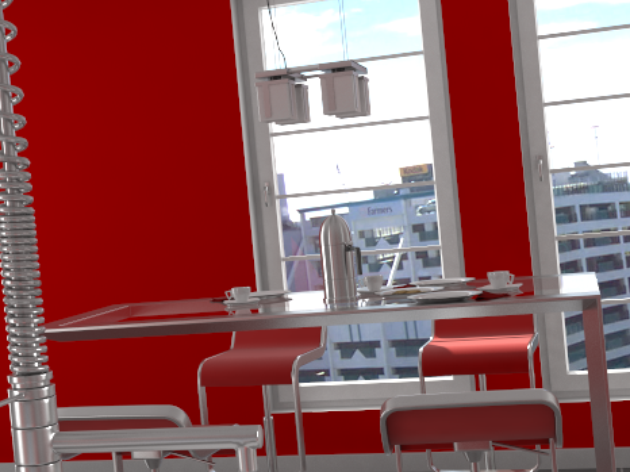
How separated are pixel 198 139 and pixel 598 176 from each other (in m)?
1.89

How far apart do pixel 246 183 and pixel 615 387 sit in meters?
1.95

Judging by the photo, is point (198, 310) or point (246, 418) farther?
point (246, 418)

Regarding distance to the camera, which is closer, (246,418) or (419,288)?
(419,288)

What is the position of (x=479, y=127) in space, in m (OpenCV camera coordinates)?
(0.75, -0.50, 5.62)

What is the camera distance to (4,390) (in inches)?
243

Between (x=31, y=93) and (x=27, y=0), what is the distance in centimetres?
48

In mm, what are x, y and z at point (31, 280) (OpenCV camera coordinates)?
(-244, 39, 1017)

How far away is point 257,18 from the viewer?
592cm

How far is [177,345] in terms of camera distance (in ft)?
19.6

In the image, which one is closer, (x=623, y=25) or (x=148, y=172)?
(x=623, y=25)

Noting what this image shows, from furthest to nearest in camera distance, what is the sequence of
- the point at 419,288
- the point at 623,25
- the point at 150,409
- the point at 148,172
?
the point at 148,172
the point at 623,25
the point at 419,288
the point at 150,409

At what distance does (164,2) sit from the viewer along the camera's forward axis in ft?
19.4

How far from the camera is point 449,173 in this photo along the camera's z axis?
5770 millimetres

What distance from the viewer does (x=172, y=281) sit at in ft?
19.6

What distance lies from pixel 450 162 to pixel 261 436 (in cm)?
487

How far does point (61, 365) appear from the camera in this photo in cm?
611

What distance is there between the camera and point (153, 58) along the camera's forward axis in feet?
19.4

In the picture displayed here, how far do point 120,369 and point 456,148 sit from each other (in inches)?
78.8

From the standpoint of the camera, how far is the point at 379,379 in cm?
590

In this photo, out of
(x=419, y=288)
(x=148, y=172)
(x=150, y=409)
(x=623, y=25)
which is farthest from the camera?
(x=148, y=172)

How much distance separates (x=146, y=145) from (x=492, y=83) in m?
1.70

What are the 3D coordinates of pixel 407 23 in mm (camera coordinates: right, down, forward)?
(437, -1013, 5791)
